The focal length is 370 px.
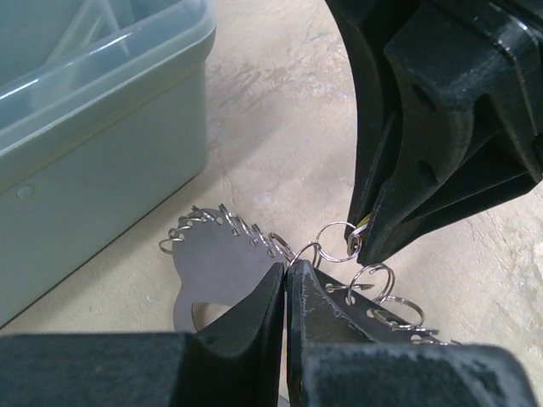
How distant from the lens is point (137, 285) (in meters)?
0.21

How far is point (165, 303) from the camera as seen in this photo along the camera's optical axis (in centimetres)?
20.7

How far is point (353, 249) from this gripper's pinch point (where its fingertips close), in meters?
0.03

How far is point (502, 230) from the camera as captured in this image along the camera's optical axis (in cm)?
23.3

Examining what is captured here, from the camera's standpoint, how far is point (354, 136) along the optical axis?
0.27 m

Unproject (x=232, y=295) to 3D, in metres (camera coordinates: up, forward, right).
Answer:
(-0.043, 0.171, -0.018)

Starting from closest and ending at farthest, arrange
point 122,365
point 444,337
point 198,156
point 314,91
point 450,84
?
point 122,365, point 450,84, point 444,337, point 198,156, point 314,91

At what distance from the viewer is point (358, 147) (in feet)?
0.43

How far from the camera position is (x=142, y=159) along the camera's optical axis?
7.50 inches

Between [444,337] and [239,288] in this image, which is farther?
[444,337]

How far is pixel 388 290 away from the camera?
0.21m

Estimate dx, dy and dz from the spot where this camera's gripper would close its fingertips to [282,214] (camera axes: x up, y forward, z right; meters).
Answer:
(0.019, 0.090, -0.001)

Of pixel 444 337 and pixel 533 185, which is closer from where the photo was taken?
pixel 533 185

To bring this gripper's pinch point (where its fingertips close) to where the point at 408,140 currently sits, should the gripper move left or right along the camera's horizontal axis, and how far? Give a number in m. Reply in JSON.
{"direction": "right", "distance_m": 0.029}

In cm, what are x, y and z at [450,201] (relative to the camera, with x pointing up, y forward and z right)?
(0.1, 12.6, 6.5)

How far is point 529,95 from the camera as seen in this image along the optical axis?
0.223ft

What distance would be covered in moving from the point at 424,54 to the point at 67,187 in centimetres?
15.0

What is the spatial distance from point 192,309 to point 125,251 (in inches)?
2.46

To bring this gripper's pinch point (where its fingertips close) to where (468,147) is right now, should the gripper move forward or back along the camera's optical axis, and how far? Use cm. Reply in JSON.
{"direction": "back", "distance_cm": 6.0}

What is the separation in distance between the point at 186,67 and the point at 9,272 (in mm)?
118

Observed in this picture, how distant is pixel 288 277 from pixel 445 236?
147 mm

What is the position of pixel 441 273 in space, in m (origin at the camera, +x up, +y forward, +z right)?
(-0.044, 0.217, 0.106)

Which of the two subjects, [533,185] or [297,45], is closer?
[533,185]

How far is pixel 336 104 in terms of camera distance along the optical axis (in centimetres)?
29.0

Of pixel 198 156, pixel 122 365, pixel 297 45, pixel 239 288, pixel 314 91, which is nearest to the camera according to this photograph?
pixel 122 365

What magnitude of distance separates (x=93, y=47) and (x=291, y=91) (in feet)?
0.61
